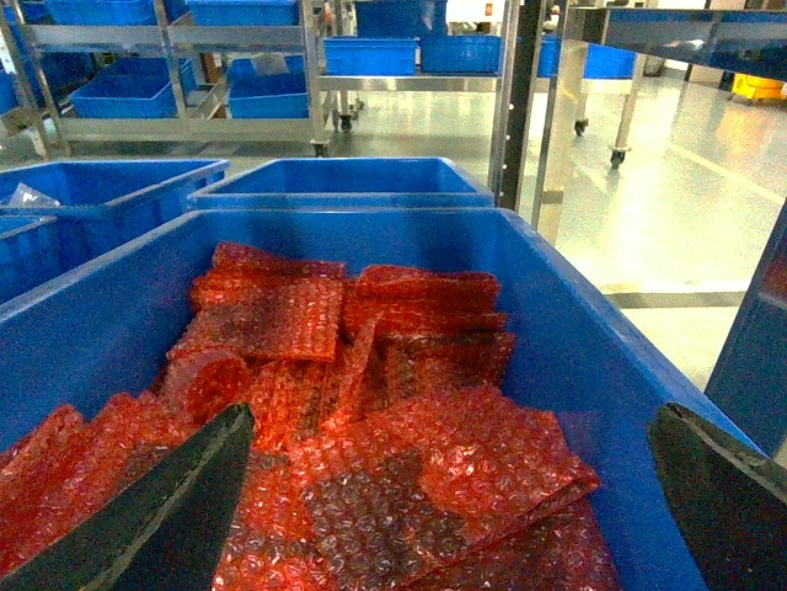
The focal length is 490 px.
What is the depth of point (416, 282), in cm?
45.8
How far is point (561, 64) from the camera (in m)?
0.732
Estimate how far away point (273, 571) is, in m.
0.218
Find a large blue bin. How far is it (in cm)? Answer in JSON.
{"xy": [299, 184], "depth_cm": 99.8}
